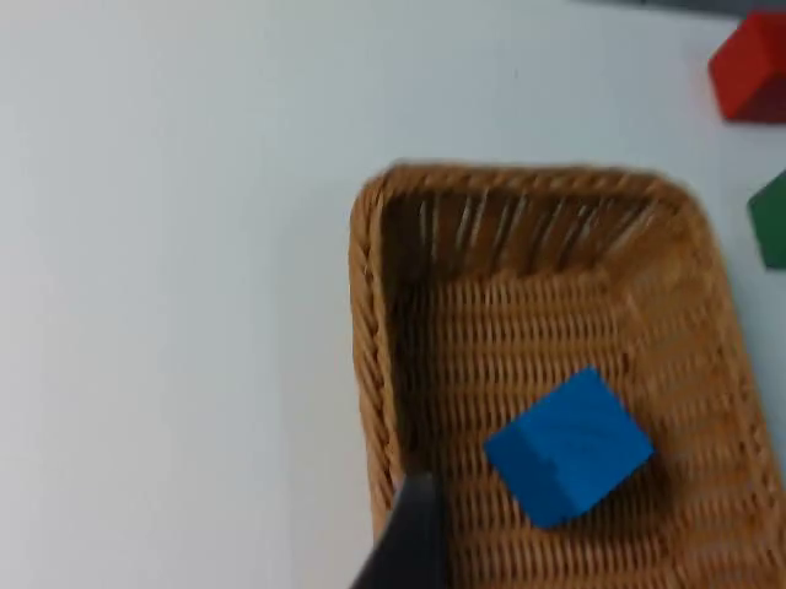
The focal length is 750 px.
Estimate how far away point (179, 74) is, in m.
0.441
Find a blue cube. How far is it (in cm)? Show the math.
Pixel: (566, 444)
Edges: (511, 494), (624, 409)
Apparent span = √((624 − 511)² + (494 − 409)²) = 141 px
True span ≈ 7.1 cm
Depth = focal length × true span / apparent span = 750 × 7.1 / 141 = 37.8 cm
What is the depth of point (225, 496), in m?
0.367
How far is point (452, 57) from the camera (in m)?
0.494
